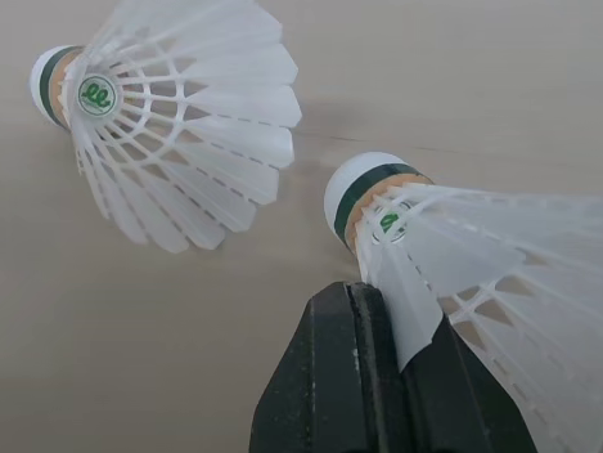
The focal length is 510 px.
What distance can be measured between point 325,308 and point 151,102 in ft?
0.307

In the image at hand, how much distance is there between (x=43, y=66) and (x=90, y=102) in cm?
3.3

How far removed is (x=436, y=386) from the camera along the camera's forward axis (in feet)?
0.199

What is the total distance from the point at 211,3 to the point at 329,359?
106mm

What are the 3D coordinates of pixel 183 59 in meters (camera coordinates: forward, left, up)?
(0.144, 0.033, 0.046)

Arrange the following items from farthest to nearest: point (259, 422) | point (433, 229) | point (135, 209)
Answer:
point (135, 209) → point (433, 229) → point (259, 422)

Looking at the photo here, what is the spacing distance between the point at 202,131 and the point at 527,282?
0.310ft

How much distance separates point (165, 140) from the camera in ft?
0.472

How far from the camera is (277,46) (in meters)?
0.144

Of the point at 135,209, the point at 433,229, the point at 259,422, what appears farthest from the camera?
the point at 135,209

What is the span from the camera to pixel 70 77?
0.144 meters

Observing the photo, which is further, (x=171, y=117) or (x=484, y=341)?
(x=171, y=117)

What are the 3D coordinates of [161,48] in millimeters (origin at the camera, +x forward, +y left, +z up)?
(140, 38, 48)

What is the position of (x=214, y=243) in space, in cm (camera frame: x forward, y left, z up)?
(14.3, 2.5, -0.5)

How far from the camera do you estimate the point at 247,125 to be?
0.471 feet

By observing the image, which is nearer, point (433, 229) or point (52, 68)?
point (433, 229)

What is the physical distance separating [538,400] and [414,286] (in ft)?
0.121

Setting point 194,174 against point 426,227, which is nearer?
point 426,227

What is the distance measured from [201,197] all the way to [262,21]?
51 mm

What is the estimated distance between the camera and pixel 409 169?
121 mm

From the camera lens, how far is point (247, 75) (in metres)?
0.143

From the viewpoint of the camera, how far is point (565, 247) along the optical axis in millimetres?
83

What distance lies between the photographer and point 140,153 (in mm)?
144
